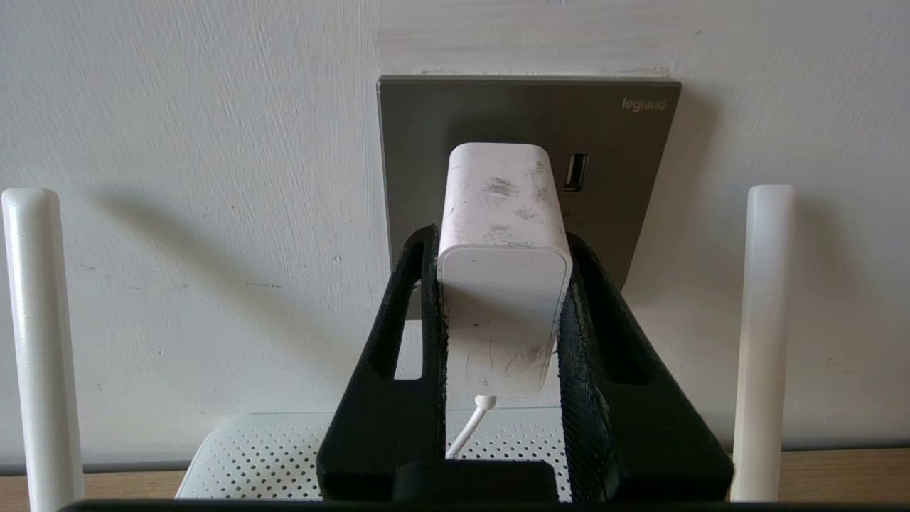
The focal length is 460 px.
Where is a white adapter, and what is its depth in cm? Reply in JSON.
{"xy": [501, 212], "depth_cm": 10.8}
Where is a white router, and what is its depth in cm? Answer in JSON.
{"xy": [248, 455], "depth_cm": 19.5}
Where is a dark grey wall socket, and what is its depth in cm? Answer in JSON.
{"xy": [619, 141], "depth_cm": 14.3}
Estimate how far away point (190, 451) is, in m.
0.227
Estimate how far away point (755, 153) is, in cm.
16.0
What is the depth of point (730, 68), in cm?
14.2
